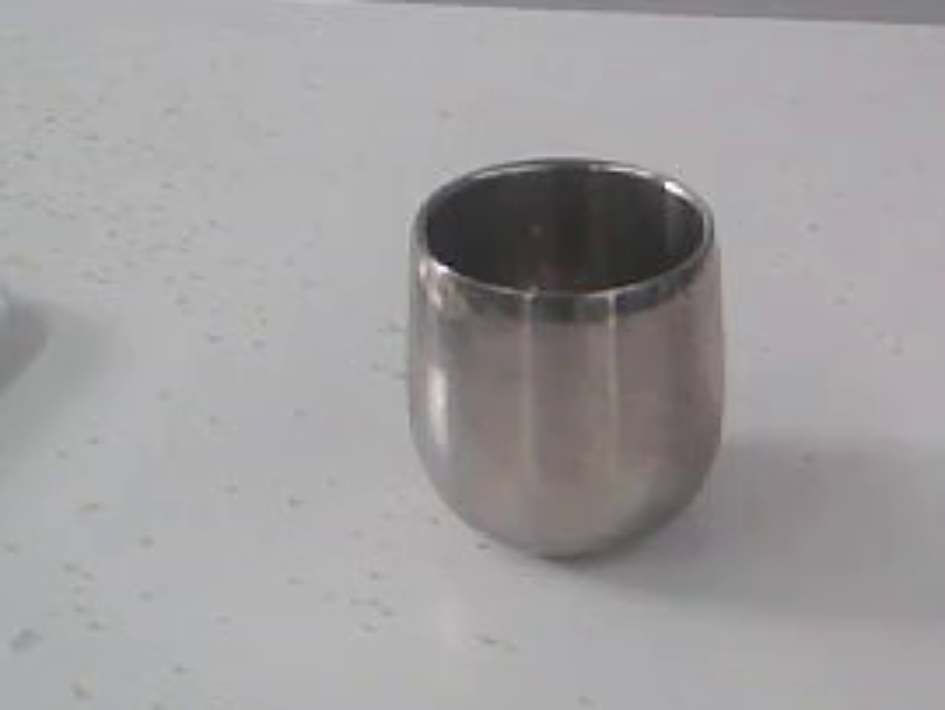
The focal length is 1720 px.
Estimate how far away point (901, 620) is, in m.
0.395
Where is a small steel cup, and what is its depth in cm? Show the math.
Location: (579, 428)
Edge pixels: (567, 159), (567, 554)
Size in the image = 554 - 159 = 395 px
Real size ≈ 9.4 cm
Depth = focal length × real size / size in the image = 1720 × 9.4 / 395 = 40.9 cm
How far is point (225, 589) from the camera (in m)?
0.399
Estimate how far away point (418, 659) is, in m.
0.380
